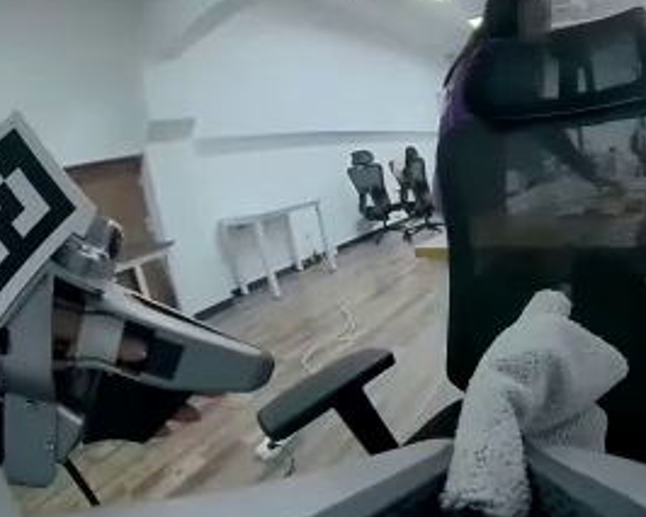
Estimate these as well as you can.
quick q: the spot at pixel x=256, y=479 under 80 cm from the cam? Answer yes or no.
no
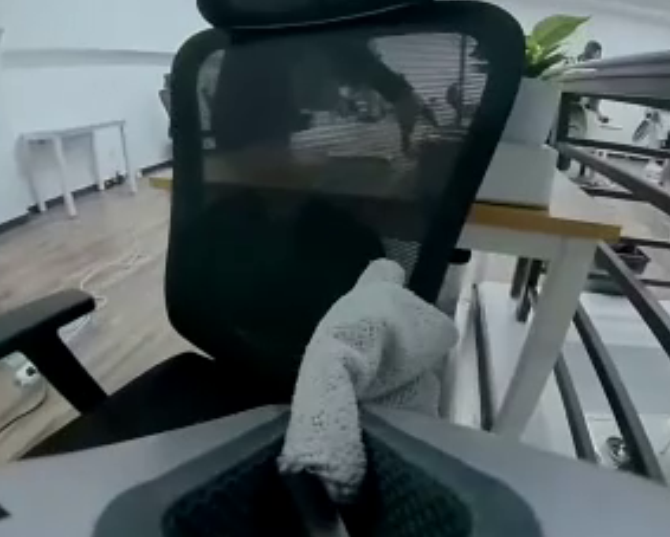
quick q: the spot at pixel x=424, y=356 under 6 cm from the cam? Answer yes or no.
no
